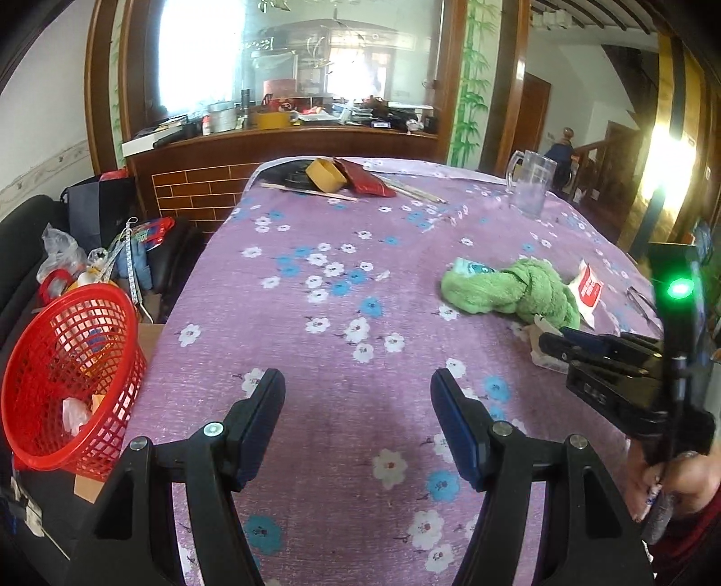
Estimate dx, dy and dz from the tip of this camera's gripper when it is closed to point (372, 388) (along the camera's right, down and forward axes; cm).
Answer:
(1.1, 3.0, 7.0)

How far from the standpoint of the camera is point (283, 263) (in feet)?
1.02

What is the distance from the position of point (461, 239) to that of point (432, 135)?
2.076ft

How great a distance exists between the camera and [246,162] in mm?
785

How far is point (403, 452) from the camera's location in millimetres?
163

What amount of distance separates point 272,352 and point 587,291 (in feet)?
1.29

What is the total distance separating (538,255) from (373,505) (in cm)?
44.3

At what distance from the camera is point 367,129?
74.9 centimetres

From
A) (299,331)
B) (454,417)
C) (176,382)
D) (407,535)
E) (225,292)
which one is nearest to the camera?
(454,417)

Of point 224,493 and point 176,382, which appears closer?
point 224,493

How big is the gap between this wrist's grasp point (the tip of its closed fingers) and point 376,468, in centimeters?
7.7

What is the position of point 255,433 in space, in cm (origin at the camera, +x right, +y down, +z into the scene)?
(-3.3, 4.3, 7.8)

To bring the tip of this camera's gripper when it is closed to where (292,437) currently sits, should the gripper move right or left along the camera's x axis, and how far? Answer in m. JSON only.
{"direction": "left", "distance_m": 0.044}

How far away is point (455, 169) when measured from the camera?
2.241 ft

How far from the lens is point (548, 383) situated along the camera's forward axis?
20.6 centimetres

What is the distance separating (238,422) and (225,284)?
227 millimetres

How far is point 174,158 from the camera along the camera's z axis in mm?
753

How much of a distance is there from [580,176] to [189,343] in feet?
12.45

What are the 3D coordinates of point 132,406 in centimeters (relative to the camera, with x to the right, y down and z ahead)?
(-18.2, 8.5, 15.6)

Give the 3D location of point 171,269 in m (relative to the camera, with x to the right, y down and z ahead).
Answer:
(-0.612, -0.106, 0.756)

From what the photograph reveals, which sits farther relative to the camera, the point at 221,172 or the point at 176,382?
the point at 221,172

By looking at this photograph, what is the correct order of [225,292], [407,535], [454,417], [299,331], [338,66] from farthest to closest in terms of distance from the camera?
[338,66] → [225,292] → [299,331] → [407,535] → [454,417]

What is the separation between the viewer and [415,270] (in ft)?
1.03

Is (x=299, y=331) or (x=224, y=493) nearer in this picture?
(x=224, y=493)

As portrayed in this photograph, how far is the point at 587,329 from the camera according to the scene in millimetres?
262

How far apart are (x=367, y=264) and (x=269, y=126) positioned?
0.71 metres

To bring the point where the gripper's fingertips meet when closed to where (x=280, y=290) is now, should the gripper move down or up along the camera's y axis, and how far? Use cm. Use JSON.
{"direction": "up", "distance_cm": 4.6}
